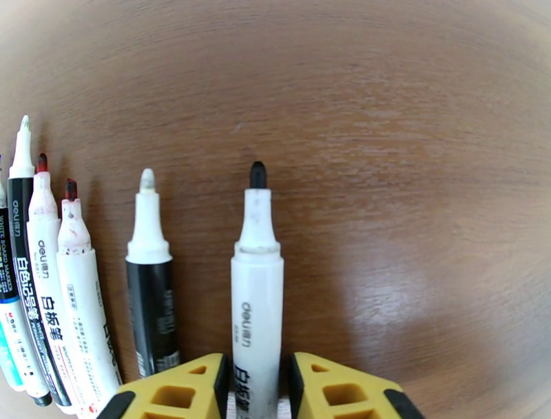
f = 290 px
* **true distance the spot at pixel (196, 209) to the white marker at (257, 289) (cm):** 3
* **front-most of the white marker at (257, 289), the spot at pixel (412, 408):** spot at pixel (412, 408)
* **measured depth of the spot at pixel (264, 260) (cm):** 7
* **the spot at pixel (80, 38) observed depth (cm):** 9
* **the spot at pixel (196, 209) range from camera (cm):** 9
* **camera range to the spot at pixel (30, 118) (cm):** 9
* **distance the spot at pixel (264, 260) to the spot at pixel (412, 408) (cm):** 5
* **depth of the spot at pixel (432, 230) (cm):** 8
